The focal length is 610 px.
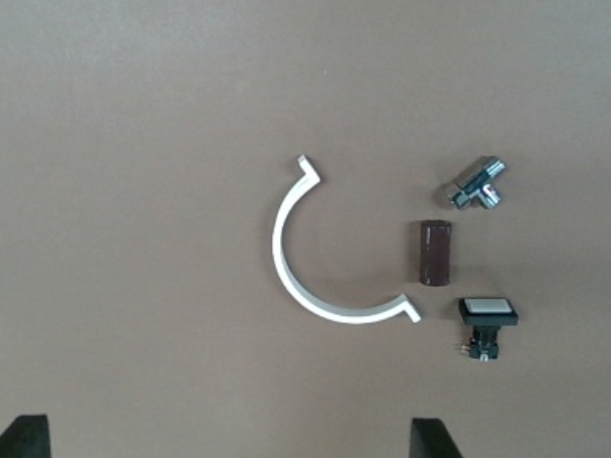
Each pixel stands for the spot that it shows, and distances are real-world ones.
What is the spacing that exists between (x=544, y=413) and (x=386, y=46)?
415mm

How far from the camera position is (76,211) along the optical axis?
616 mm

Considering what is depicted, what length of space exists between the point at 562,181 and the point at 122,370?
1.621 ft

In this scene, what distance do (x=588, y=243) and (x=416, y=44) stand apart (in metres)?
0.258

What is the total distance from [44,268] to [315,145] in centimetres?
31.3

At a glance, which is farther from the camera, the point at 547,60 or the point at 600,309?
the point at 600,309

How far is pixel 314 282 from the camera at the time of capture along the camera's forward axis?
2.067 feet

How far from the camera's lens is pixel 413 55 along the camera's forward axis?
0.576 meters

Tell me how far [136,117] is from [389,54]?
252mm

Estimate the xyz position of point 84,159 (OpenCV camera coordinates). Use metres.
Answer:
(-0.224, -0.070, 0.603)

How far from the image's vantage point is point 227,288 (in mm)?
633

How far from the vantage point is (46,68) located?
0.582 meters

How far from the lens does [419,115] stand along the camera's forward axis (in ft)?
1.933

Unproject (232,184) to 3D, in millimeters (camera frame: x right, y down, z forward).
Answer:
(-74, -44, 607)

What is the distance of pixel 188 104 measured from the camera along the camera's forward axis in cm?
58.9

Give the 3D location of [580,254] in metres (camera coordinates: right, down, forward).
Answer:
(0.271, 0.025, 0.619)

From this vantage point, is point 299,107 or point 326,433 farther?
point 326,433

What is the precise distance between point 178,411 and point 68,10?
1.419 feet

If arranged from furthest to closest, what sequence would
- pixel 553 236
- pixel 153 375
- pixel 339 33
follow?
pixel 153 375, pixel 553 236, pixel 339 33

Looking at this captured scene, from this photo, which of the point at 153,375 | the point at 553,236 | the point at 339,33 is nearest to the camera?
the point at 339,33

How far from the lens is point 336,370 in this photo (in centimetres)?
65.3

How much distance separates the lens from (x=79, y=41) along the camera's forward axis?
57.5 cm

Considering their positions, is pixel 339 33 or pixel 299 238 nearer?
pixel 339 33
